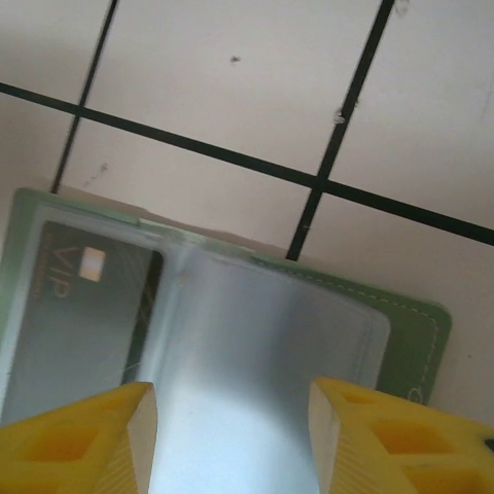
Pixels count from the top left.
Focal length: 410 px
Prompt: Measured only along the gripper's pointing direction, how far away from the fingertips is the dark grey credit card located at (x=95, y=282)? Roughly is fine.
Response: ~5 centimeters.

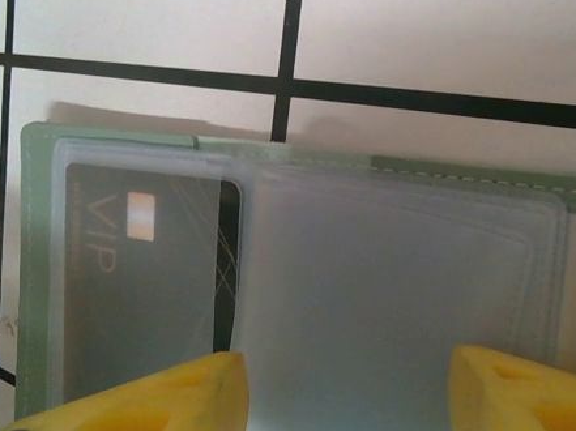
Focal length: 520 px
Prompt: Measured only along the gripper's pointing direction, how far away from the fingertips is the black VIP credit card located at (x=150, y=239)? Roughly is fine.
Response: ~4 centimeters.

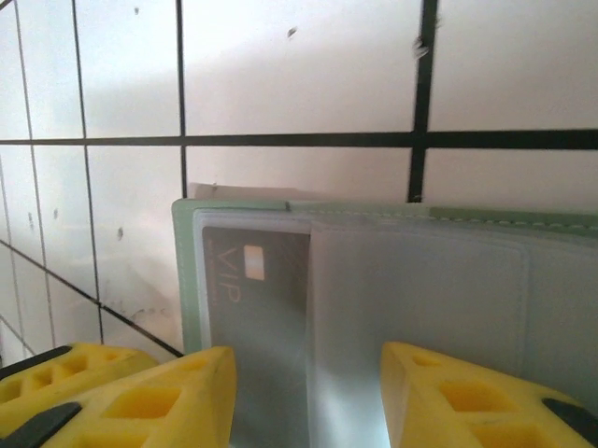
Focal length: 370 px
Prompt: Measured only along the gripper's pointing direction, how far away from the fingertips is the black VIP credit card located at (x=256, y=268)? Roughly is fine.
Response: ~4 centimeters.

